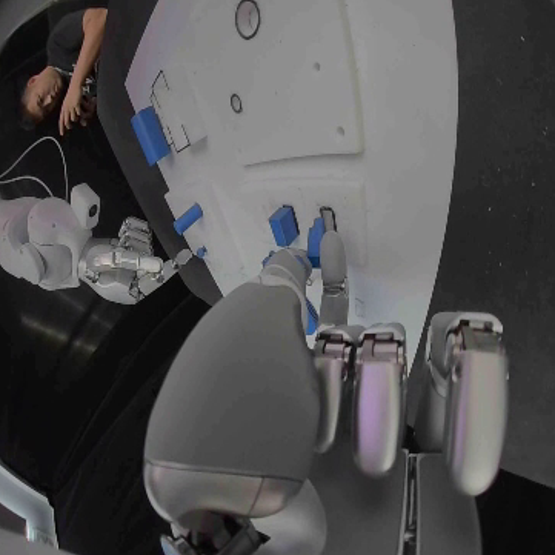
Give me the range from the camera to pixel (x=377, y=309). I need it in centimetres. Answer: The camera is 16.6 cm from pixel (x=377, y=309).
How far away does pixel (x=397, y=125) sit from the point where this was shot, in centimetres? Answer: I'd say 8.6 cm.
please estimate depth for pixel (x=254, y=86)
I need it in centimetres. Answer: The camera is 11.9 cm from pixel (x=254, y=86).
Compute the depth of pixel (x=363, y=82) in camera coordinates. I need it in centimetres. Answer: The depth is 8.5 cm.
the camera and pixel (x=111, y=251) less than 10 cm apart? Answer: no
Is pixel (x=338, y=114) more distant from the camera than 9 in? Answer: no
